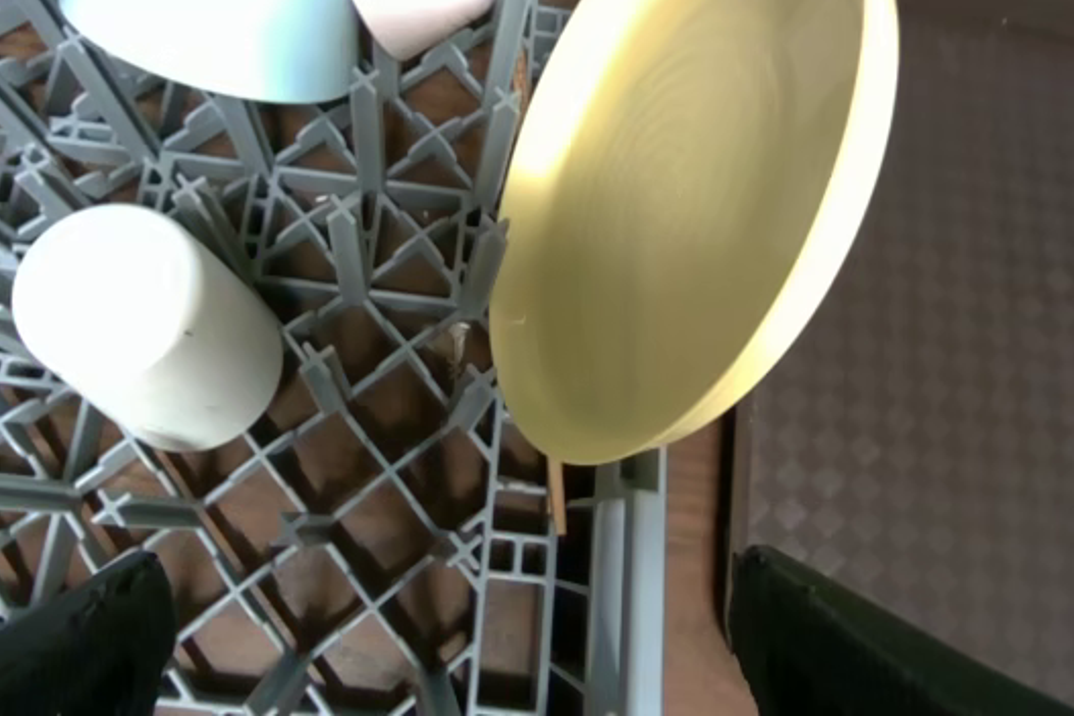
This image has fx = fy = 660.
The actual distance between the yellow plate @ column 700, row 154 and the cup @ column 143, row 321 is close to 0.178 m.
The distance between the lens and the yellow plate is 0.208 m.
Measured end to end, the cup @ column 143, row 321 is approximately 0.100 m.
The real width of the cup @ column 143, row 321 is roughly 0.058 m.
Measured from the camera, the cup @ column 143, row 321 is 0.195 m away.
